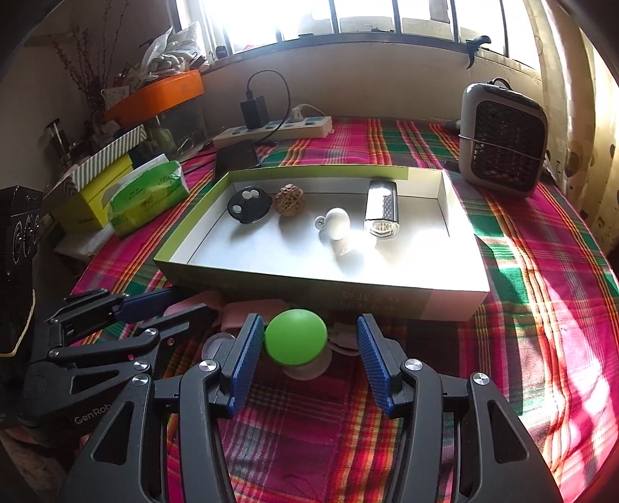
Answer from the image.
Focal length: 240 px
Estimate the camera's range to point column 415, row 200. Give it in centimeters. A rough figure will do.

20

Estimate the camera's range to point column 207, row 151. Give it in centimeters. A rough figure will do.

44

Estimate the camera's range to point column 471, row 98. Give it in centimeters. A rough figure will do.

15

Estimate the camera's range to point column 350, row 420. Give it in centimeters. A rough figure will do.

10

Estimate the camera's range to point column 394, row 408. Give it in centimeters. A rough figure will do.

6

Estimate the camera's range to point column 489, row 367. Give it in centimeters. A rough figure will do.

10

